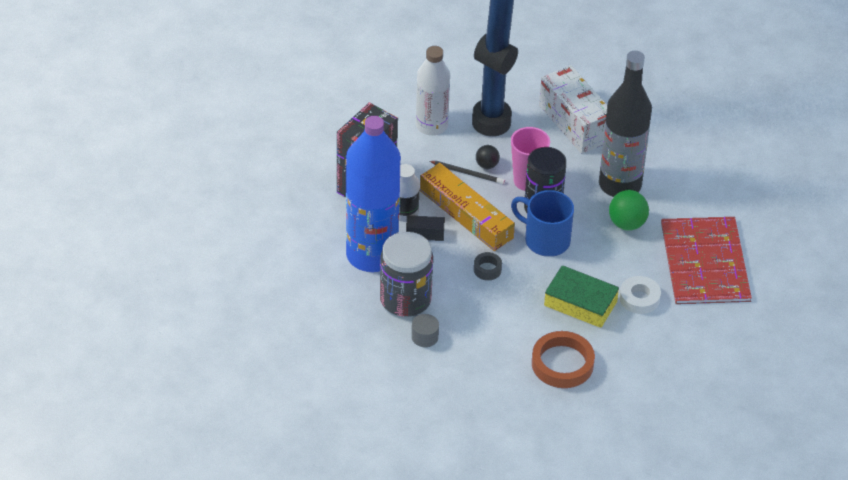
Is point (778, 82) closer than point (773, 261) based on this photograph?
No

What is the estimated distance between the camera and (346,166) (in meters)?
4.124

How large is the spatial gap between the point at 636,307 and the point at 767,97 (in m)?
0.583

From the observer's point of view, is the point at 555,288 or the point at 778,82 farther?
the point at 778,82

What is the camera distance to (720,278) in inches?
167.35

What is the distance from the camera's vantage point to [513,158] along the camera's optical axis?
4.343 m

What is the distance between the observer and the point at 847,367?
4139 millimetres

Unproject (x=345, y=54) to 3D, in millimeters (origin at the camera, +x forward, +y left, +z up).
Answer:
(4606, 143, 337)

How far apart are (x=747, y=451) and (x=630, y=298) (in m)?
0.346

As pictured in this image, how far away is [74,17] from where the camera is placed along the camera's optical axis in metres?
4.653

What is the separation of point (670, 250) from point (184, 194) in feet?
2.746

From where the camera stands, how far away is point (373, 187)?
409.9 centimetres

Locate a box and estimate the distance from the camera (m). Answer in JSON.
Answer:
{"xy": [574, 108], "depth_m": 4.426}

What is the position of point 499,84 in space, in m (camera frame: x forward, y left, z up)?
(4.398, -0.131, 0.270)

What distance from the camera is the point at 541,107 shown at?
4523mm

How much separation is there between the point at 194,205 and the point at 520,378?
0.662 metres

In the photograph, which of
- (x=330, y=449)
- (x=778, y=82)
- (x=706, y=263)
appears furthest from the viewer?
(x=778, y=82)

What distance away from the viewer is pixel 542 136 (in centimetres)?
435.1
